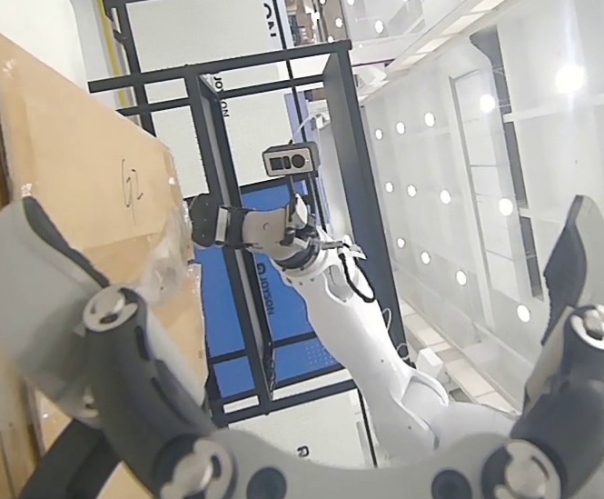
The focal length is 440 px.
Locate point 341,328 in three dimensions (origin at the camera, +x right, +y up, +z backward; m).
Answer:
(0.052, -0.101, -0.583)

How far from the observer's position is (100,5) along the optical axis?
2768 millimetres

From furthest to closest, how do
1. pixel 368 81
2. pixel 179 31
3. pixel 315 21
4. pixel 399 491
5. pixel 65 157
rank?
1. pixel 368 81
2. pixel 315 21
3. pixel 179 31
4. pixel 65 157
5. pixel 399 491

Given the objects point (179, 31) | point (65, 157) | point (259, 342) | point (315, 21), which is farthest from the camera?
point (315, 21)

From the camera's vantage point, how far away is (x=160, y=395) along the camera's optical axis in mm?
74

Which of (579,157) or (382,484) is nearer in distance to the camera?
(382,484)

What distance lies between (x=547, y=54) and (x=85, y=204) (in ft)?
17.082

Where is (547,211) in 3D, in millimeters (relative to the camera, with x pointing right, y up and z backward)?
(2839, 411, -4717)

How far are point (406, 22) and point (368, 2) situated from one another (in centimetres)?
55.4

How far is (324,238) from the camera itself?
22.08 inches

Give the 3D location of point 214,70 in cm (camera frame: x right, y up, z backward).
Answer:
(-18.8, 37.9, -91.0)

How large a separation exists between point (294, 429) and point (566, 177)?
12.196 ft

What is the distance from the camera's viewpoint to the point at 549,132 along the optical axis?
4.413m

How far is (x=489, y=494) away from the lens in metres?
0.056

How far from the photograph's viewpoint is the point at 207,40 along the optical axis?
2885 millimetres

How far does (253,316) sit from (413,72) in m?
5.655

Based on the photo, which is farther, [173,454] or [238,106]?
[238,106]

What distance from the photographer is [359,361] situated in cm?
59.9

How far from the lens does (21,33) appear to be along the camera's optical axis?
20.26 inches

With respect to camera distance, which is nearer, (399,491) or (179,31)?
(399,491)

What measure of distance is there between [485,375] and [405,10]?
4.973 metres

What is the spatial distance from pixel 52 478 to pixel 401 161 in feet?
22.352

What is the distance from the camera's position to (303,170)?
21.08 inches
